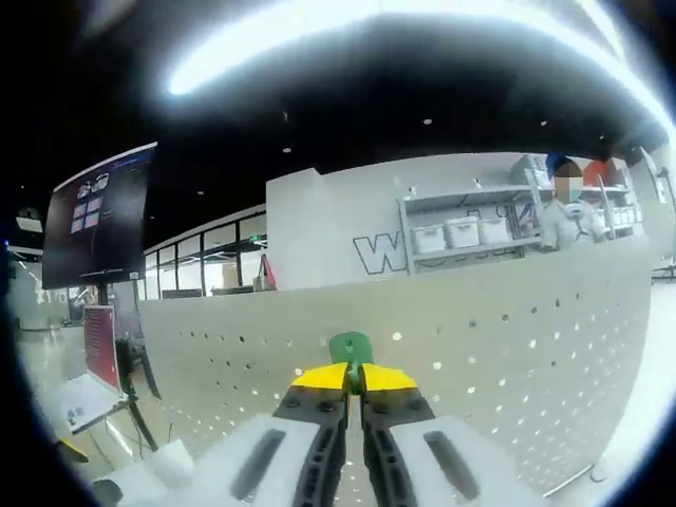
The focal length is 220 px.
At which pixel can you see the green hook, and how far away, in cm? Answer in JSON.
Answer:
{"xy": [353, 348], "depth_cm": 13.9}

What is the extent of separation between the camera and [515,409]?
0.11 metres

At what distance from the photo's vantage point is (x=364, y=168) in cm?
281.2

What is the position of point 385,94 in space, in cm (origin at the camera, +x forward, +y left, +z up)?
(170.5, -32.0, 158.4)

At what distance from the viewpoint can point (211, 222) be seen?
155.88 inches

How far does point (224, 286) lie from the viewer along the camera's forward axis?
3849 millimetres

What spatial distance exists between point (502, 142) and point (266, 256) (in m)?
3.61

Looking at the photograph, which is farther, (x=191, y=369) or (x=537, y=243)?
(x=537, y=243)

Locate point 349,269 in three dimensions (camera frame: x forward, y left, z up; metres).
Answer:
(2.759, 0.031, -0.129)

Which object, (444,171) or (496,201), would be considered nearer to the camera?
(496,201)

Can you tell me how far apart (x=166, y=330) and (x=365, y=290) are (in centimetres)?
25.2

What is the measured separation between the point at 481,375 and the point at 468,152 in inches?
131.32

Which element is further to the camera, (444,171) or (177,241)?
(177,241)

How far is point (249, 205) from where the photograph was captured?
11.817 feet

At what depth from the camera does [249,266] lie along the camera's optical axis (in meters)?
3.75

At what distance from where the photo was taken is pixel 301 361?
15.2 cm

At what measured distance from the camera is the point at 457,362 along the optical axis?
0.421ft

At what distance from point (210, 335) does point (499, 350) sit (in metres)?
0.24
